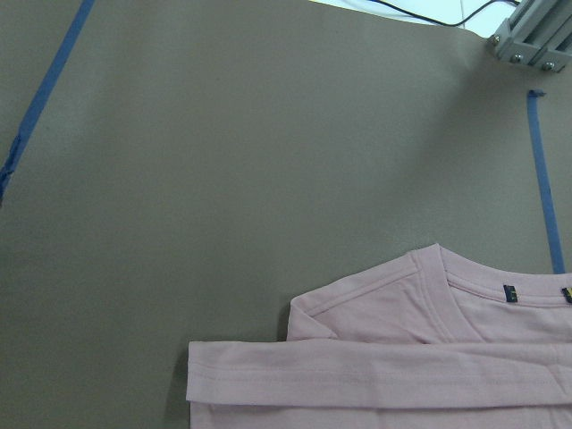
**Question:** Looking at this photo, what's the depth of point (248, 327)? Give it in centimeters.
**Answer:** Approximately 25.8 centimeters

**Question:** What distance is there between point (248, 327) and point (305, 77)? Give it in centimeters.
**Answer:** Approximately 21.2 centimeters

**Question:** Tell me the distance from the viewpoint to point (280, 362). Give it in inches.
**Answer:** Approximately 9.8 inches

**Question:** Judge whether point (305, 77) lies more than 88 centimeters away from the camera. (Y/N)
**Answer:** N

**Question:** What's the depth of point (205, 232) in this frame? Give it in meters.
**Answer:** Approximately 0.279 meters

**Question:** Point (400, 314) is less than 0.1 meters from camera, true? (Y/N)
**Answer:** N

